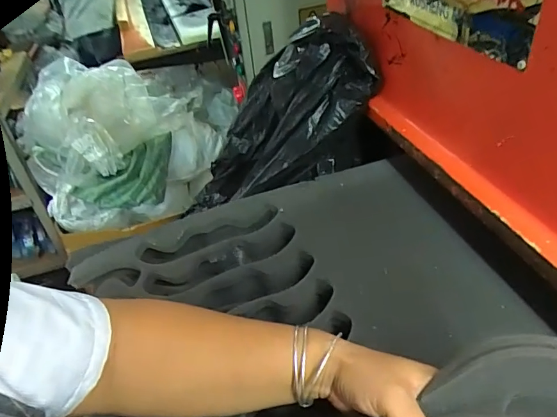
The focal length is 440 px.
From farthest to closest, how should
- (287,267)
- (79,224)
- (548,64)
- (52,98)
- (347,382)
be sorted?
(79,224) → (52,98) → (287,267) → (548,64) → (347,382)

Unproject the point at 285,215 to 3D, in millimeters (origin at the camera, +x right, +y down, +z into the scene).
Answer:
(10, 10, 624)

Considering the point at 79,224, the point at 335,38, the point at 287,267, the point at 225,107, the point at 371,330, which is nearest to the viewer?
the point at 371,330

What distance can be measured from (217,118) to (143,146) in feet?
1.171

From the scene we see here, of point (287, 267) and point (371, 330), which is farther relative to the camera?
point (287, 267)

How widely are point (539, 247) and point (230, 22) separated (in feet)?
2.988

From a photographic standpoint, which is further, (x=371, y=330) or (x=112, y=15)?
(x=112, y=15)

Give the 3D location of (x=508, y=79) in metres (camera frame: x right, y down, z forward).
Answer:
(0.230, -0.129, 0.440)

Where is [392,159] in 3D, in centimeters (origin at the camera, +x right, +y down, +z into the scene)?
(17.8, -7.6, 68.7)

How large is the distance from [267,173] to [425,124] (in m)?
0.253

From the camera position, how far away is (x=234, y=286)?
54.5cm

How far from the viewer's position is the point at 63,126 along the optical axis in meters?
1.177

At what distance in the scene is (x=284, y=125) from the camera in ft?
2.419

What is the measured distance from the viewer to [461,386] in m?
0.303

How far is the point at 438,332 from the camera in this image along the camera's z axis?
45.0 centimetres

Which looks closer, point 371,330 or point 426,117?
point 371,330

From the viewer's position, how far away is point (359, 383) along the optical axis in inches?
12.98

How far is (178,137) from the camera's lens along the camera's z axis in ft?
4.703

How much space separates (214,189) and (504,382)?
86.3 centimetres

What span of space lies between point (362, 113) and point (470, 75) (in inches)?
8.57

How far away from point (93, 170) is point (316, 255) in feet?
3.090

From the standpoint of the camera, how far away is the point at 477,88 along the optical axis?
48.2 centimetres

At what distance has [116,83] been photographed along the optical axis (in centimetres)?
124.7
